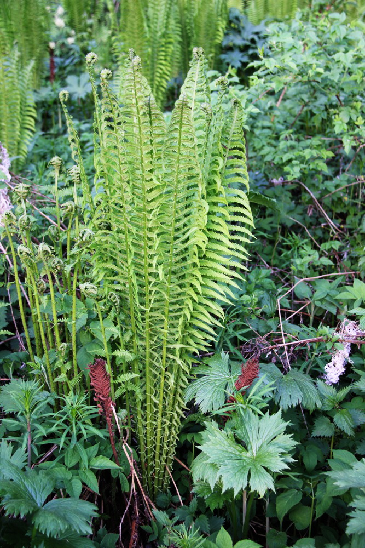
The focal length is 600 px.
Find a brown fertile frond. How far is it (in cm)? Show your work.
Location: (103, 396)
Opposite edges: (96, 360), (119, 465)
Size in the image = √((119 − 96)² + (465 − 360)²) = 107 px
Actual size ≈ 20.3 cm
Depth = focal length × actual size / size in the image = 600 × 20.3 / 107 = 113.8 cm
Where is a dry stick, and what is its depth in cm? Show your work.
Location: (132, 467)
Opposite edges: (110, 406), (153, 520)
Size in the image = √((153 − 110)² + (520 − 406)²) = 122 px
Actual size ≈ 25.4 cm
Depth = focal length × actual size / size in the image = 600 × 25.4 / 122 = 124.9 cm
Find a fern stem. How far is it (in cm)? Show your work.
Location: (145, 273)
Opposite edges: (132, 73), (149, 484)
Size in the image = √((149 − 132)² + (484 − 73)²) = 411 px
Actual size ≈ 86.8 cm
Depth = focal length × actual size / size in the image = 600 × 86.8 / 411 = 126.7 cm
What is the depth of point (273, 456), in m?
1.061
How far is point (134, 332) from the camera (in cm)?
125.3
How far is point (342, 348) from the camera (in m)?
1.292
